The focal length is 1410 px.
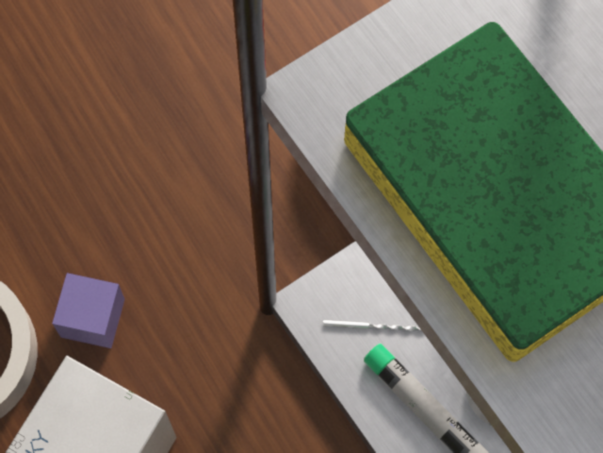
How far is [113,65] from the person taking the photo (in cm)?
91.9

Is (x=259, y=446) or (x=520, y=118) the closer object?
(x=520, y=118)

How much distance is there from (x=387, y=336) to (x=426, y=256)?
30.8 cm

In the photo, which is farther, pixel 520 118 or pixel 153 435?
pixel 153 435

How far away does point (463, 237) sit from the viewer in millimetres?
515

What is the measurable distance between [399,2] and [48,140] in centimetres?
38.6

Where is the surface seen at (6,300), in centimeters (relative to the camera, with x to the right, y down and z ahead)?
(-17.7, 4.4, 84.2)

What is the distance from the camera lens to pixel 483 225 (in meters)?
0.52

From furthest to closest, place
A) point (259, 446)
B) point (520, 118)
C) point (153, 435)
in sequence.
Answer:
1. point (259, 446)
2. point (153, 435)
3. point (520, 118)

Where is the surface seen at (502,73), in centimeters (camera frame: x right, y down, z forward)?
(7.7, -5.8, 53.7)

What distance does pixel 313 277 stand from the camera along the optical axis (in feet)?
2.80

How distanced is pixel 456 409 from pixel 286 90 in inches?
12.83

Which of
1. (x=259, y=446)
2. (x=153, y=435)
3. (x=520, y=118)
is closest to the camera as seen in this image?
(x=520, y=118)

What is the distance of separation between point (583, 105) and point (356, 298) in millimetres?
314

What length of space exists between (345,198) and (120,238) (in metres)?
0.36

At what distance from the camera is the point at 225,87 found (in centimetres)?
91.5

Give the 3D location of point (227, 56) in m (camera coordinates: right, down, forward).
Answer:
(-0.048, -0.111, 0.922)

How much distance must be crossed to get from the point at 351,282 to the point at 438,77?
0.33m

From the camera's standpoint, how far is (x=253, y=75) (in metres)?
0.54

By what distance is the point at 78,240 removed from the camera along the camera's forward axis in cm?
88.0

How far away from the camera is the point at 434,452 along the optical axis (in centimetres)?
82.0

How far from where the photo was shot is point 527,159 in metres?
0.53
